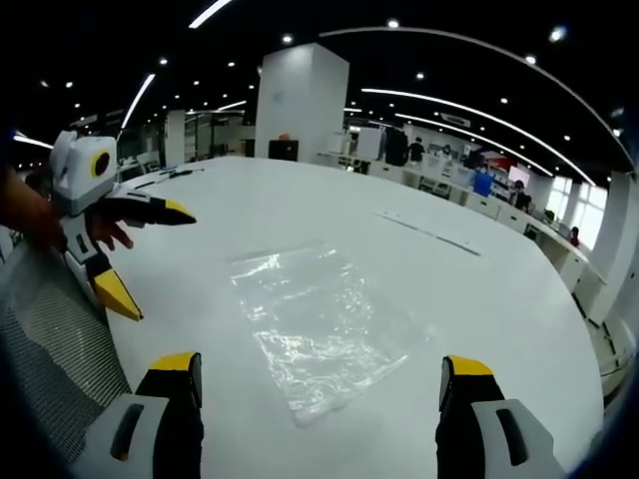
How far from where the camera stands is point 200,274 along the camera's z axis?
0.832 ft

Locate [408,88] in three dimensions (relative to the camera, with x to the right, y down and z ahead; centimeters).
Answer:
(207.7, -385.2, 344.8)

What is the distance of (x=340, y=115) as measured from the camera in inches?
101.28

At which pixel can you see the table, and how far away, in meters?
(498, 299), 0.262 meters

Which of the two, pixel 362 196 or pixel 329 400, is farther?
pixel 362 196

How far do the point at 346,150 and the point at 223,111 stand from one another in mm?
4357

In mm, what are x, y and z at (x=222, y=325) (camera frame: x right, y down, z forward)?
(-99, 73, 191)

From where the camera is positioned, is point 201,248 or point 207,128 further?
point 207,128

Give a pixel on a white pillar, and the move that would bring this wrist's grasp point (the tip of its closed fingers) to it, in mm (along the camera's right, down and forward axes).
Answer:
(300, 101), offset (-257, -2023, 2068)

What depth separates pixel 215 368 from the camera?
0.487 ft

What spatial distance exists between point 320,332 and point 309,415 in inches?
3.44

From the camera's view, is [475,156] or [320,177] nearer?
[320,177]

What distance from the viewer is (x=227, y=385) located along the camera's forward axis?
0.137 metres

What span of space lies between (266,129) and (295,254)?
2.796m

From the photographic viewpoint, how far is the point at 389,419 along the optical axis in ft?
0.406

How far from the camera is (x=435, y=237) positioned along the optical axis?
45.8 cm

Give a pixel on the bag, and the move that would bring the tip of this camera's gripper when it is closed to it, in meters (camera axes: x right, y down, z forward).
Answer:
[319, 324], offset (-0.010, 0.017, 0.083)

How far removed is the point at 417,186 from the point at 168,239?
401.2 cm

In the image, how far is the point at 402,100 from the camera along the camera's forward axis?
4.025 m

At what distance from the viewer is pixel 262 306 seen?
0.222m
